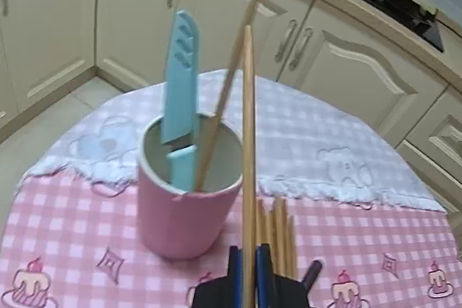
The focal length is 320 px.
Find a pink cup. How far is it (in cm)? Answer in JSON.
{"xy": [178, 222], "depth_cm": 22.3}
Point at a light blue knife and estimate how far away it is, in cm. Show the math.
Pixel: (181, 122)
Opposite edges: (164, 99), (197, 101)
Size in the image = √((197 - 164)² + (101 - 99)²) = 33 px
Actual size ≈ 2.5 cm
Depth = focal length × actual size / size in the image = 320 × 2.5 / 33 = 24.2 cm
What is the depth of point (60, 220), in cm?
26.2
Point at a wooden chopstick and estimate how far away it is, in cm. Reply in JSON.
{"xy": [204, 157], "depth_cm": 24.5}
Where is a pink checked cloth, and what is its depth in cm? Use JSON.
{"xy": [75, 269], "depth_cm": 24.2}
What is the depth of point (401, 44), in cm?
66.6
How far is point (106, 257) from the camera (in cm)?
25.8
